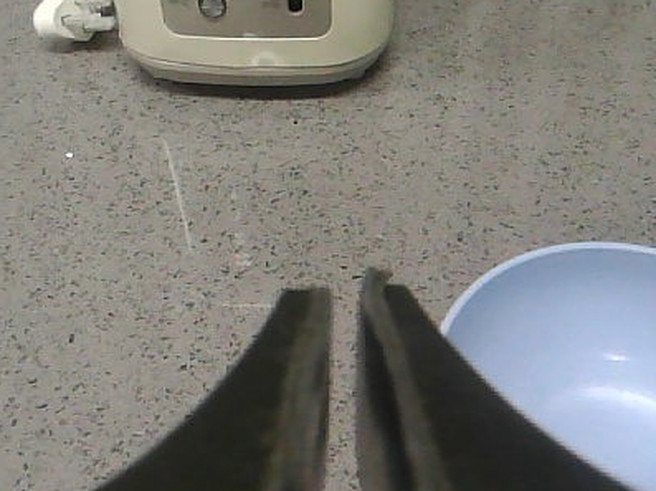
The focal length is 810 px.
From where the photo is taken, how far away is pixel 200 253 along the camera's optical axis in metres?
0.363

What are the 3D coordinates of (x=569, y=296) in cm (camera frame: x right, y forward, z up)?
(8.9, 30.1, -1.9)

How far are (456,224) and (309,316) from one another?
27.1 cm

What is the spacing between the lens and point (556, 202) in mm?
382

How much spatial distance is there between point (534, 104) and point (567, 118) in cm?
1.9

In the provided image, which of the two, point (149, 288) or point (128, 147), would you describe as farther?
point (128, 147)

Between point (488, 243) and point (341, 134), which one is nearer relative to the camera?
point (488, 243)

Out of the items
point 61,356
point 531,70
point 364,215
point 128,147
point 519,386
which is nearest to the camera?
point 519,386

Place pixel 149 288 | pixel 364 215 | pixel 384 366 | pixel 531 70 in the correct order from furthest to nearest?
pixel 531 70, pixel 364 215, pixel 149 288, pixel 384 366

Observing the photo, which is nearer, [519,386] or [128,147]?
[519,386]

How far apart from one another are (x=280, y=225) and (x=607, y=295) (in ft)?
0.482

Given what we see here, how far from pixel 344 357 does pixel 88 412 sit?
0.100 metres

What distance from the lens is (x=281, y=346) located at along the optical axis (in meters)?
0.101

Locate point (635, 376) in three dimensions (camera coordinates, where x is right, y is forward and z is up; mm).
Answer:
(114, 308, -48)

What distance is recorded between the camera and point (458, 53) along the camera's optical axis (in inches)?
18.22

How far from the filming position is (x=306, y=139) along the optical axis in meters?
0.413

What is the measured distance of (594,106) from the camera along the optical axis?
16.92 inches

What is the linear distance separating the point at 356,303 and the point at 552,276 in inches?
3.41

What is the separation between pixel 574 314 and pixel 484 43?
0.218m

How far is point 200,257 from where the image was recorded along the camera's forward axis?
1.187 ft

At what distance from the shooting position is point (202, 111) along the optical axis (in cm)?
42.9

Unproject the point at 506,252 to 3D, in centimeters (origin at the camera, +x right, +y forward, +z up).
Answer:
(8.0, 36.3, -0.3)

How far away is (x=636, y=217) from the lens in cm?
37.6
